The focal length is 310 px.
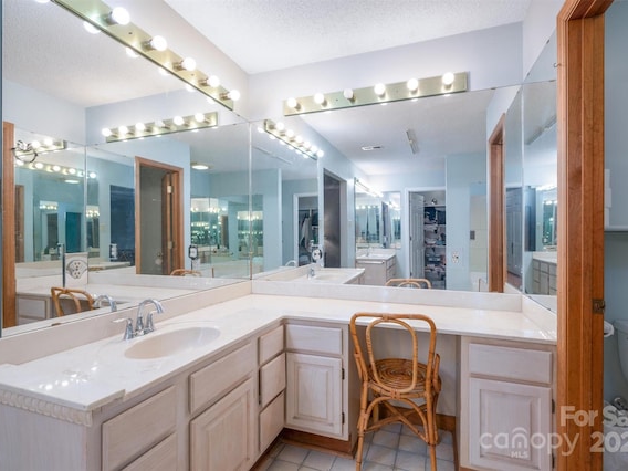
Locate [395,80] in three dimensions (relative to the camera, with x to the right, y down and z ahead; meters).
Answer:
(0.57, -1.09, 2.16)

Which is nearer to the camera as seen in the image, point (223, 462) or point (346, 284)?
point (223, 462)

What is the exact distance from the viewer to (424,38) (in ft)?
6.75

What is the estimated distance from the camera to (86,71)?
1444 millimetres

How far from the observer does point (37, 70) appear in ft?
4.00

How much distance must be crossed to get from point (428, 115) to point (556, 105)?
85 centimetres

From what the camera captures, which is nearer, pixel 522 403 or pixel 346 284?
pixel 522 403

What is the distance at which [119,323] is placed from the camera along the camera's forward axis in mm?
1466

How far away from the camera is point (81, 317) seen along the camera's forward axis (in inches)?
52.6

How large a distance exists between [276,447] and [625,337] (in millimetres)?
2009

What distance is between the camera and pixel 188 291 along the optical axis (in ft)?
6.35

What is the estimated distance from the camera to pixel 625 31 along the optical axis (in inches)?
62.8

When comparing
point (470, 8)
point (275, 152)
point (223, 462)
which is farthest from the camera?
point (275, 152)

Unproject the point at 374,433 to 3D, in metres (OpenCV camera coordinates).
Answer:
(0.39, 1.27, 1.98)

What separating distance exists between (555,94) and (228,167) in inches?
79.9

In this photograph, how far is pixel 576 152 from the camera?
4.19 feet

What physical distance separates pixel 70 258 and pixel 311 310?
1.22 metres

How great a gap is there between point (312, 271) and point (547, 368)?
62.8 inches

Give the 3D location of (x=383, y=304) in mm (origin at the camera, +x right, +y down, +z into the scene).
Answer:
(465, 463, 2064)

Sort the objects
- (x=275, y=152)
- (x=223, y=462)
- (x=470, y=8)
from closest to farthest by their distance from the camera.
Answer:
(x=223, y=462), (x=470, y=8), (x=275, y=152)

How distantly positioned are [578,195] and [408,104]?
123 centimetres

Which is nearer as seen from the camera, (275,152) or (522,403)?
(522,403)

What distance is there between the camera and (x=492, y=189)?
6.36 feet
